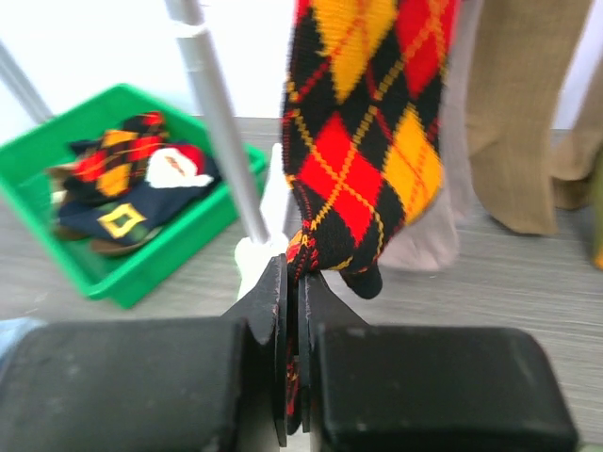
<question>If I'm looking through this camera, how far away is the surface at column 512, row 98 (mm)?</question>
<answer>Looks like 295 mm.</answer>
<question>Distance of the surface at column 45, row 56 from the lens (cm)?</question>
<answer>I'd say 62.5 cm.</answer>
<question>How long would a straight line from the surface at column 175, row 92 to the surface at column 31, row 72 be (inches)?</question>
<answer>11.0 in</answer>
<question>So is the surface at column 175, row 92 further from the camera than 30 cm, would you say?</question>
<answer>yep</answer>
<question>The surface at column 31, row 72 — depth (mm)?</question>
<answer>656 mm from the camera.</answer>
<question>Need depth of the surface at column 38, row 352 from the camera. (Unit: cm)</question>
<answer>3.3 cm.</answer>
